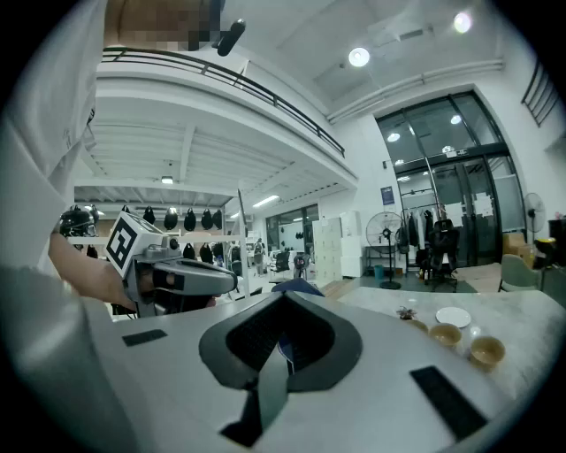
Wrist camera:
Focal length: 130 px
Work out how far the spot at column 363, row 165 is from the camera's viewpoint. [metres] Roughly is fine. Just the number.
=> 3.2
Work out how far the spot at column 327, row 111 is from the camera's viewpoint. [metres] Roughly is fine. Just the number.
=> 3.3
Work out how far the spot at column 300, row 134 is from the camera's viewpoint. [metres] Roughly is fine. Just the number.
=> 1.8
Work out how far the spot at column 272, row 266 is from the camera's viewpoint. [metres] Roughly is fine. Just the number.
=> 4.2
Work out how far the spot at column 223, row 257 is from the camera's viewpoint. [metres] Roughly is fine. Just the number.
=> 1.6
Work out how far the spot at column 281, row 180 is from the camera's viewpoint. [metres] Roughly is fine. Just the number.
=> 2.8
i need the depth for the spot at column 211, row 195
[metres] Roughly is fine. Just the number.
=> 1.2
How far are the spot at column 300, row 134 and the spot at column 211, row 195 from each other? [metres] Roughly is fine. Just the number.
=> 1.6
